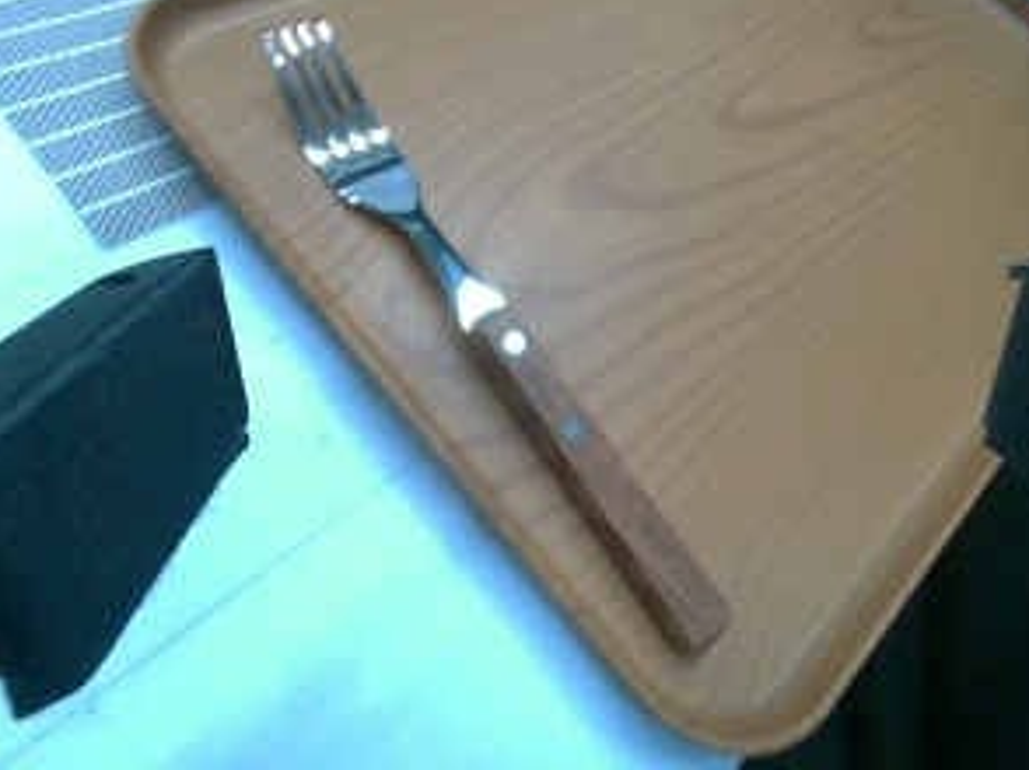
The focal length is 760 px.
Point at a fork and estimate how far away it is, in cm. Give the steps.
Pixel: (348, 148)
Edges: (274, 28), (700, 649)
Size in the image = √((700 - 274)² + (649 - 28)²) = 753 px
True size ≈ 21.6 cm
Distance = focal length · true size / size in the image = 760 · 21.6 / 753 = 21.8 cm
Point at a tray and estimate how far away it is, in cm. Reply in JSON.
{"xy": [750, 134], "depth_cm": 27.9}
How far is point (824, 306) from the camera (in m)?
0.252
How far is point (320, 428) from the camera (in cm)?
18.8
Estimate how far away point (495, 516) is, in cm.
18.2
